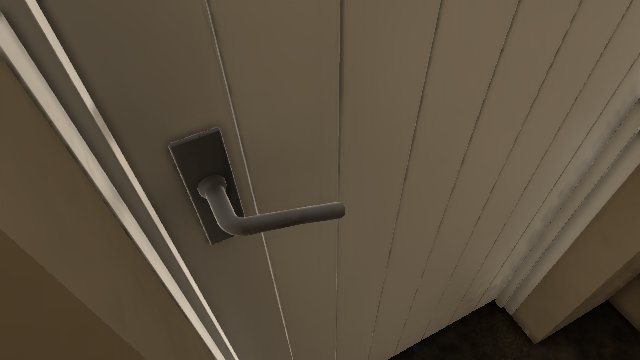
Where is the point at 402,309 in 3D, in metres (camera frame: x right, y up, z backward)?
(0.185, -0.290, -0.955)

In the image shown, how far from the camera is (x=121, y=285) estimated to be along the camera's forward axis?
0.727 ft

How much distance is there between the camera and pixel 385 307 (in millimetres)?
886

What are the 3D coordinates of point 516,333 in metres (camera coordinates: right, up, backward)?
(0.599, -0.468, -1.298)

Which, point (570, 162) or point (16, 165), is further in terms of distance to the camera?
point (570, 162)

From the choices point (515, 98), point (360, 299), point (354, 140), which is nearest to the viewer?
point (354, 140)

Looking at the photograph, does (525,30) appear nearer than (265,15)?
No

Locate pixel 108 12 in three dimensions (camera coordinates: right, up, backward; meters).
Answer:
(-0.123, 0.097, -0.247)

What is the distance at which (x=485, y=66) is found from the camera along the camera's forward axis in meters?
0.455

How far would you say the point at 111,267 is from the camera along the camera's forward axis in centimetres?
21.7

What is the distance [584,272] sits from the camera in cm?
99.2

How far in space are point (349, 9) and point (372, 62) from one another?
0.062 metres

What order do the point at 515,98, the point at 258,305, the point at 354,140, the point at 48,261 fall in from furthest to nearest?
the point at 258,305 > the point at 515,98 > the point at 354,140 > the point at 48,261

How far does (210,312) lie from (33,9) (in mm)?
401

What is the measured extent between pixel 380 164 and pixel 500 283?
36.43 inches

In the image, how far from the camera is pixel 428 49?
39.5 centimetres

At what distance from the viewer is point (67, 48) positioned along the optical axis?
9.85 inches

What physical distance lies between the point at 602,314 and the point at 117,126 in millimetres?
1522

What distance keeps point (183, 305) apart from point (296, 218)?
14.4 cm

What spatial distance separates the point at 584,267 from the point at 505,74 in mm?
719

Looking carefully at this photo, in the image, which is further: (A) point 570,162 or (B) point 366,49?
(A) point 570,162

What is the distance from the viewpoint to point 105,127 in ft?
0.938

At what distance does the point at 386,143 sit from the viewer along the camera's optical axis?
470 mm
